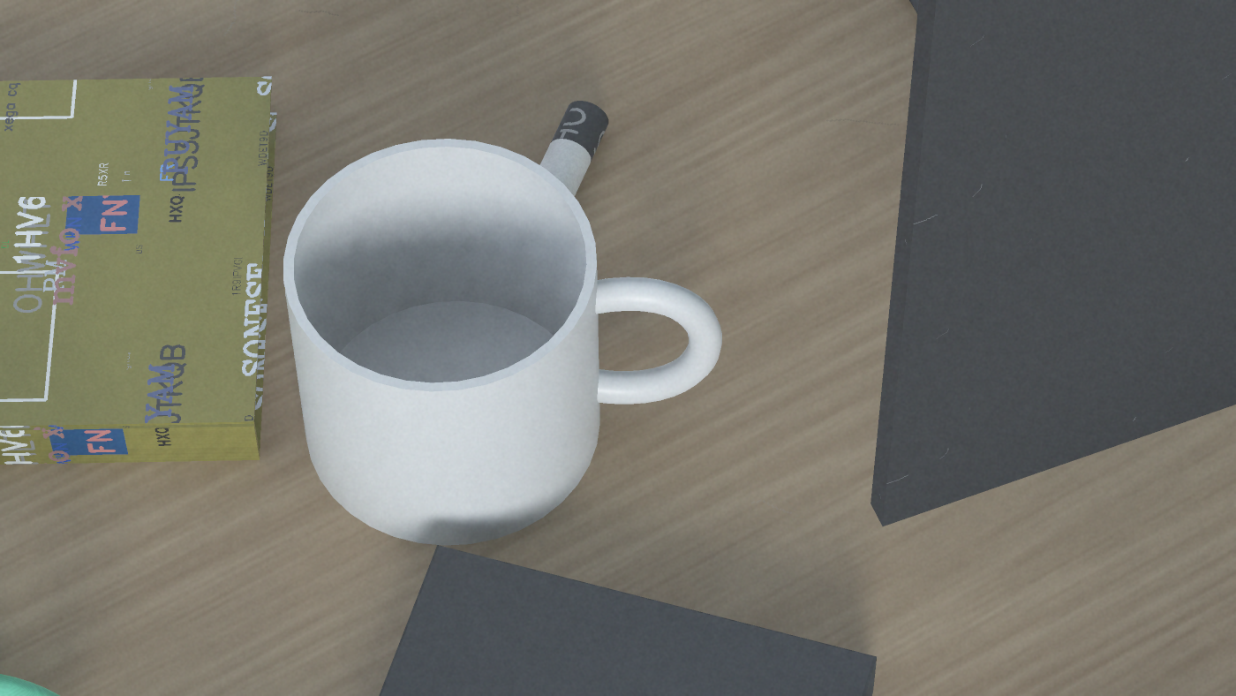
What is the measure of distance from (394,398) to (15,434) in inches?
5.33

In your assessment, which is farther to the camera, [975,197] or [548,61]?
[548,61]

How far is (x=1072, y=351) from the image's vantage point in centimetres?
92.5

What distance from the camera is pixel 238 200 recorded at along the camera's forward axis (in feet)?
3.639

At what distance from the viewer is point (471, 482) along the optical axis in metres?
1.032

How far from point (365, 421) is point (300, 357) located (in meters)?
0.028

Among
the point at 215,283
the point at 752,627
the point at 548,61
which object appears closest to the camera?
the point at 752,627

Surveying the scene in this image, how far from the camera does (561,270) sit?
106.3 centimetres

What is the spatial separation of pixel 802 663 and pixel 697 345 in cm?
10.0

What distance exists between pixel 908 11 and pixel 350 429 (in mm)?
269

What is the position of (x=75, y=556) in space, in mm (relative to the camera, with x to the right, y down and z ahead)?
(-162, 62, 1057)

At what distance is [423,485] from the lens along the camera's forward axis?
103.2cm

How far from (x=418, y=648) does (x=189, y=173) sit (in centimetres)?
19.1

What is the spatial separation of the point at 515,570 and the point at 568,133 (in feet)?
0.553

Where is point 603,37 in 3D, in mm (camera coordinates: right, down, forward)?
(-5, -103, 1172)

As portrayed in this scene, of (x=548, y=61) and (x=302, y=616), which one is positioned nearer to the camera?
(x=302, y=616)

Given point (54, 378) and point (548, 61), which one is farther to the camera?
point (548, 61)

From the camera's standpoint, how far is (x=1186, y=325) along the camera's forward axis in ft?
3.073

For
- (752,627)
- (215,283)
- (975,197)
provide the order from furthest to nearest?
1. (215,283)
2. (752,627)
3. (975,197)

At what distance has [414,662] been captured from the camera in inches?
39.77

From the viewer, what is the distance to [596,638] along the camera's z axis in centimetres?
101.4

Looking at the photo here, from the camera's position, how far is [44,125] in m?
1.127

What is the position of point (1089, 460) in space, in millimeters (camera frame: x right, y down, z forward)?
(143, 34, 1074)
